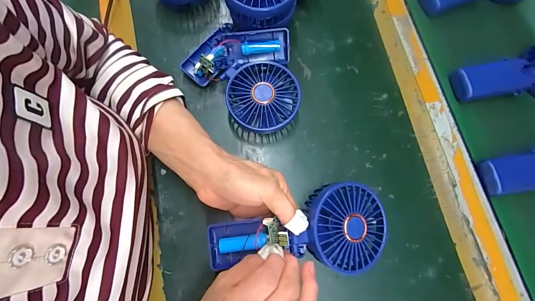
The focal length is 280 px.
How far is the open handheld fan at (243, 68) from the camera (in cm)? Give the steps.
Opposite edges: (186, 77), (295, 77)
True span ≈ 13.8 cm
Span in pixels = 295 − 186 = 109 px
Distance = focal length × true span ÷ span in pixels = 280 × 13.8 ÷ 109 = 35.4 cm
